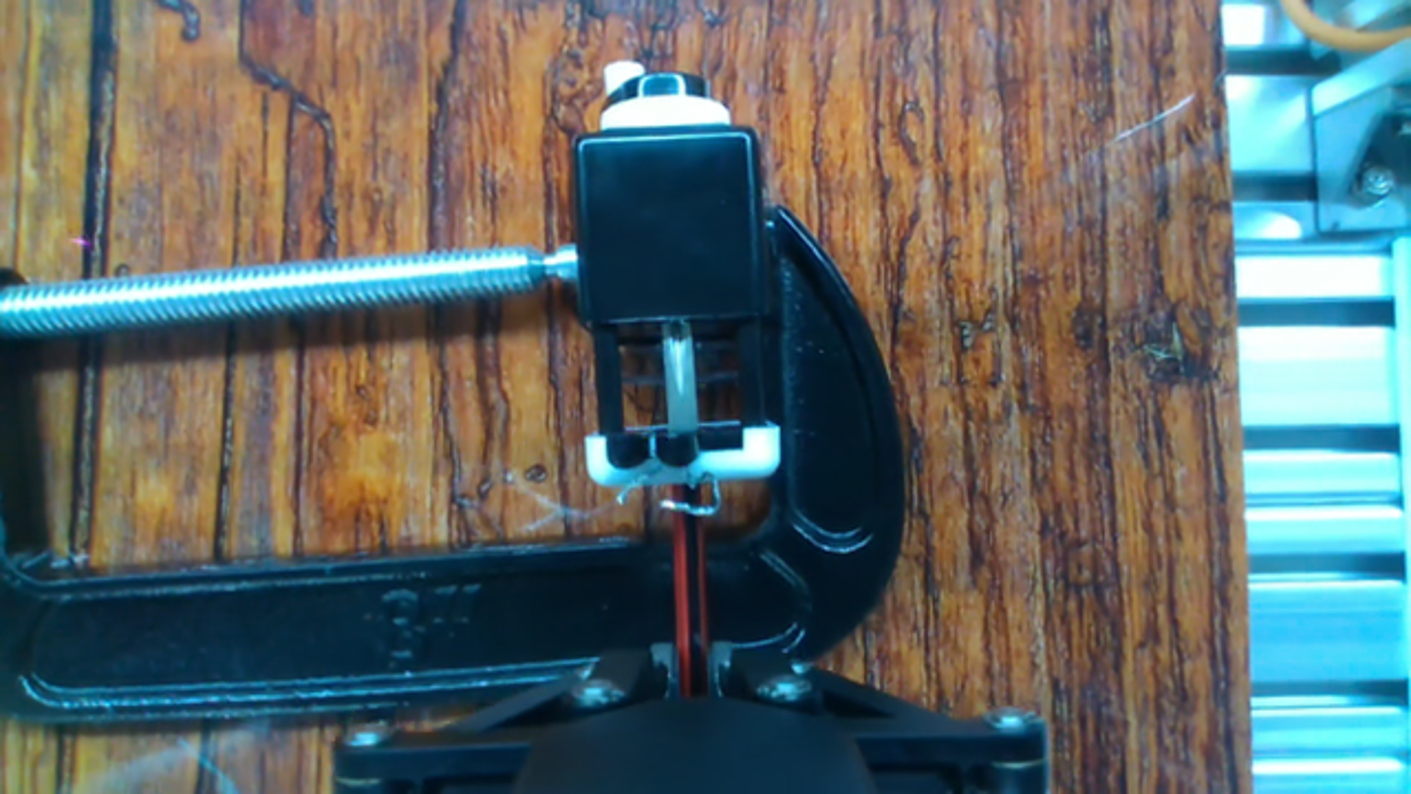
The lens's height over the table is 0.307 metres.
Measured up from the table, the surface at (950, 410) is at 0.000 metres.
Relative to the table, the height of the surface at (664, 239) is 0.081 metres.
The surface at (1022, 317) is 0.000 metres above the table.
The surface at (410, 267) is 0.020 metres above the table.
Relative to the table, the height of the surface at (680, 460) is 0.090 metres.
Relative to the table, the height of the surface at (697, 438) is 0.086 metres.
